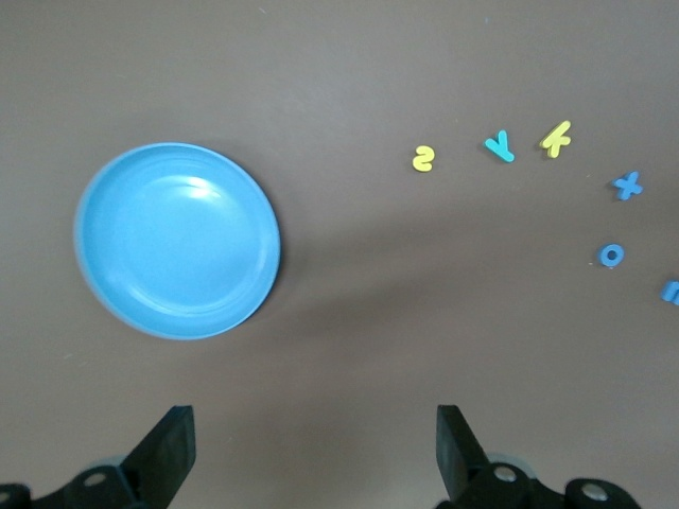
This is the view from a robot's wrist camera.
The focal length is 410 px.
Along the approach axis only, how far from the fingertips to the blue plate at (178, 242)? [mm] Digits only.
263
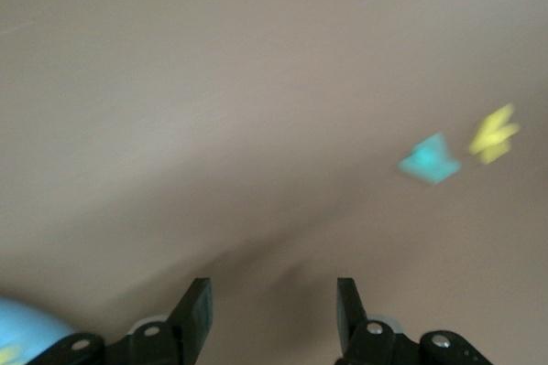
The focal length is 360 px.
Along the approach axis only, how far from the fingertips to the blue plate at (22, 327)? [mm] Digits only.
16
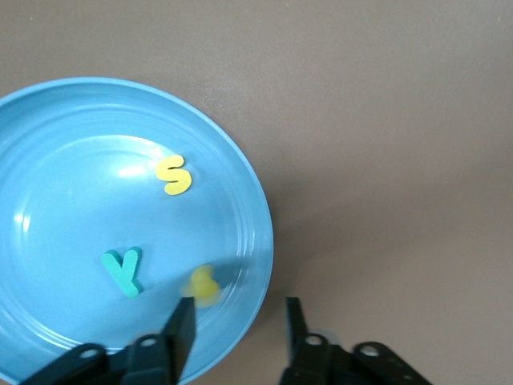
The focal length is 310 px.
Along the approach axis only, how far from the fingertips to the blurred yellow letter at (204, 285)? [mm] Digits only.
42
